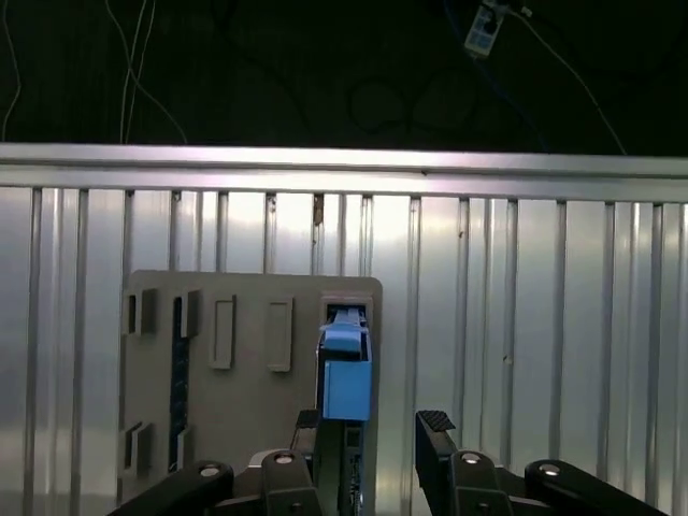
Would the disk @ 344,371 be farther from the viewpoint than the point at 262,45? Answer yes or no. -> No.
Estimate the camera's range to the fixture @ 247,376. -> It's roughly 13.4 in from the lens.
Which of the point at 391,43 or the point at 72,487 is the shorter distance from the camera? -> The point at 72,487.
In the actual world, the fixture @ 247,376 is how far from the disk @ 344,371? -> roughly 6.9 in
